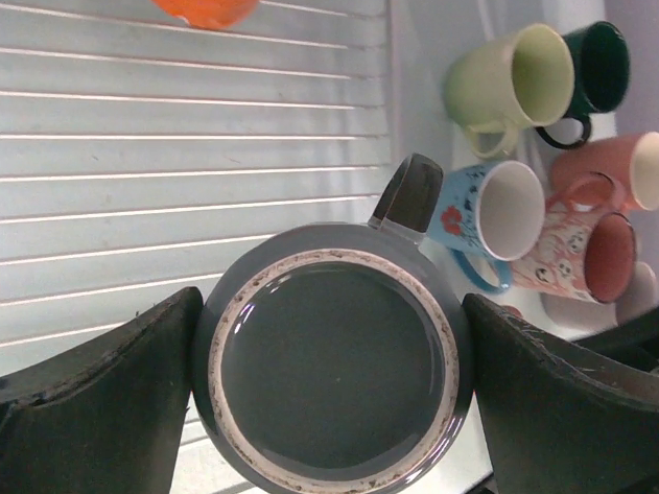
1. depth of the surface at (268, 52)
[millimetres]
About 366 mm
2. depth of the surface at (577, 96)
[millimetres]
About 431 mm
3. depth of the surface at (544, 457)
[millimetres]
About 88 mm
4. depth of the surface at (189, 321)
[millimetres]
About 126 mm
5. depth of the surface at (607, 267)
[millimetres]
About 442 mm
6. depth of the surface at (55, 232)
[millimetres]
About 307 mm
